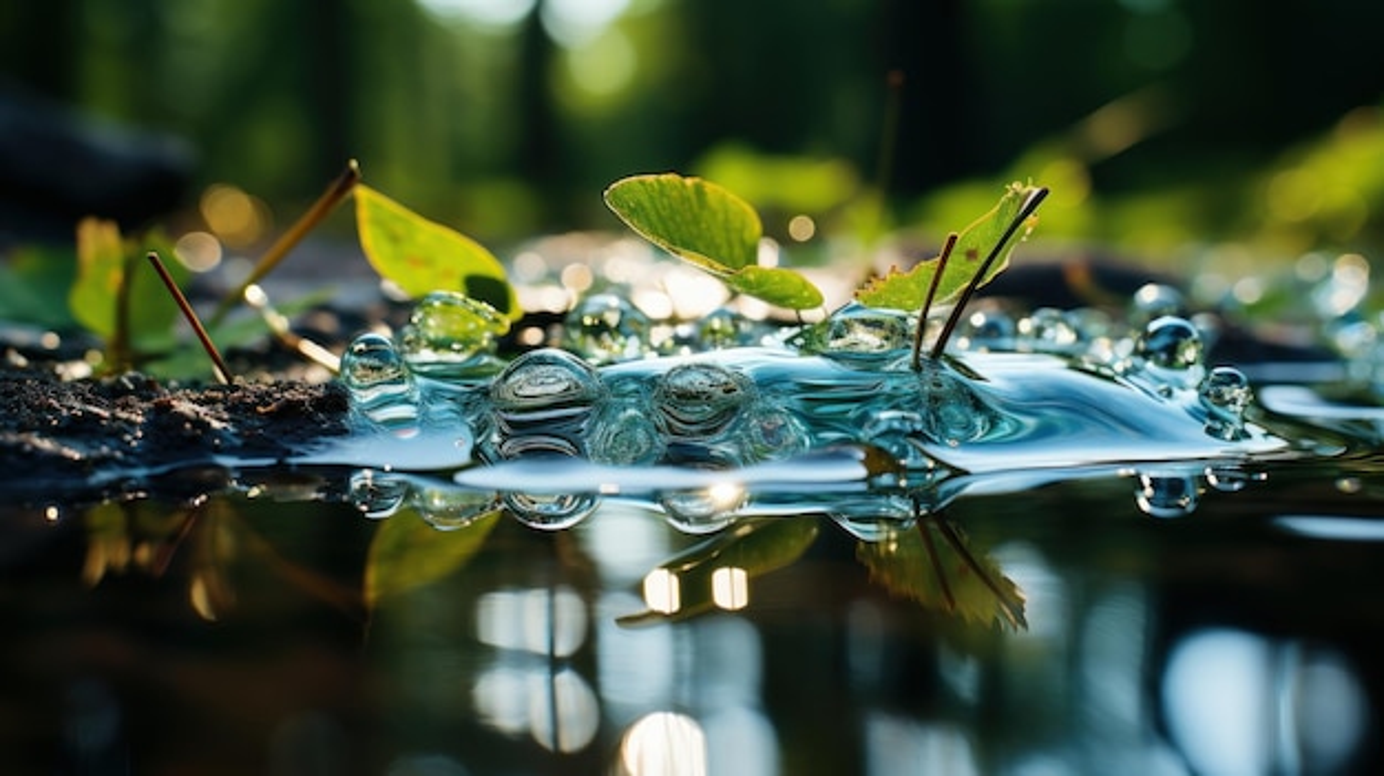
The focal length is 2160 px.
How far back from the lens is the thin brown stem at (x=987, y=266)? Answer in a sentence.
The camera is separated from the thin brown stem at (x=987, y=266) by 11.2 in.

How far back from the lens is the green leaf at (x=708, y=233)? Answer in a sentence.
The camera is separated from the green leaf at (x=708, y=233) by 11.8 in.

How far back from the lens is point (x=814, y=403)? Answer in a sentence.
The camera is separated from point (x=814, y=403) by 11.2 in.

